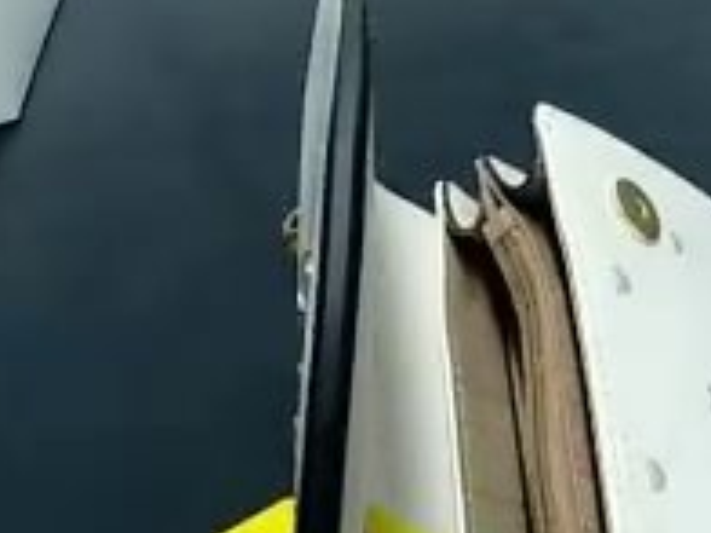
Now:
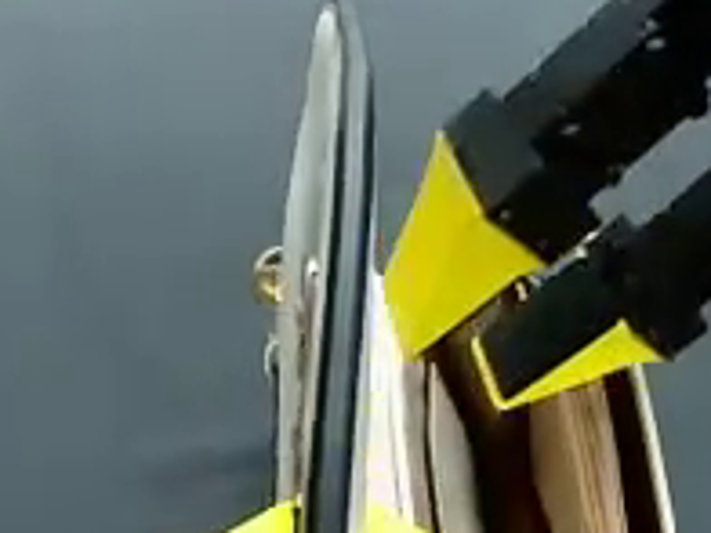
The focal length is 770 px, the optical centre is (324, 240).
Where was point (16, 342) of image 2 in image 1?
[168, 260]
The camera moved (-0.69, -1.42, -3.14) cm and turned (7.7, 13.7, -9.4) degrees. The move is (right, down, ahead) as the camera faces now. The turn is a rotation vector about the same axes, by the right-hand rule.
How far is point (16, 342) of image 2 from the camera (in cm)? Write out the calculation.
In image 1: (168, 260)
Lens distortion: too large to triangulate
Estimated depth ≈ 36.0 cm
